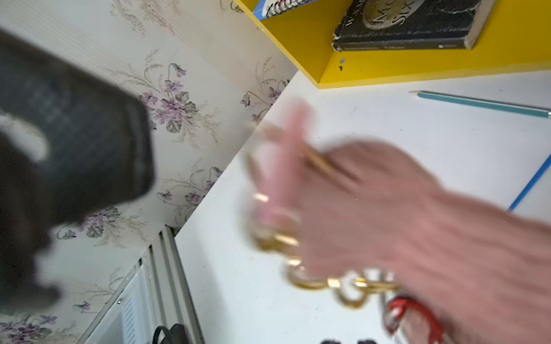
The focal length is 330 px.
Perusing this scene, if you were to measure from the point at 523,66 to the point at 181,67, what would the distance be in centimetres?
48.6

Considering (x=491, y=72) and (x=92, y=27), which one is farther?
(x=92, y=27)

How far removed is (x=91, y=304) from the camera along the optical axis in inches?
26.83

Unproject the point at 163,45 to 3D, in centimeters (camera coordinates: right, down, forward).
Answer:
(-16.4, -18.3, 55.2)

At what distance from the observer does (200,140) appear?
2.071 feet

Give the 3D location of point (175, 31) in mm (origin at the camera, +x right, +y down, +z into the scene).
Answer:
(-148, -203, 550)

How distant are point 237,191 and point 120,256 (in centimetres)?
27.5

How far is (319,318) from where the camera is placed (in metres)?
0.327

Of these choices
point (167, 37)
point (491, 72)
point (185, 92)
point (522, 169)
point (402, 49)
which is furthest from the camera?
point (185, 92)

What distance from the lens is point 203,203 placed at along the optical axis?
60.2cm

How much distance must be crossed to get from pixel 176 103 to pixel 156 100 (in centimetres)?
2.9

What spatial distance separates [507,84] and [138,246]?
0.641 meters

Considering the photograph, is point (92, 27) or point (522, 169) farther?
point (92, 27)

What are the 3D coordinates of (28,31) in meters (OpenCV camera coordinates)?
(-0.309, -0.169, 0.498)

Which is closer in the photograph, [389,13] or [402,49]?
[402,49]

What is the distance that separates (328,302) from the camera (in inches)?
12.90

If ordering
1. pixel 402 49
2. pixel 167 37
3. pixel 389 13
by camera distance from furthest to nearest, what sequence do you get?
pixel 167 37 > pixel 389 13 > pixel 402 49

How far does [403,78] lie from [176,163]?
423mm

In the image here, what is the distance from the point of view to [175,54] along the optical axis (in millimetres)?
563

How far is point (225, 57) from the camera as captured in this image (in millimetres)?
589

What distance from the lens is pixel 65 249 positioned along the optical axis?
0.630m

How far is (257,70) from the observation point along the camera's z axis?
615 millimetres

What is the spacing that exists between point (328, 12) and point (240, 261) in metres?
0.354
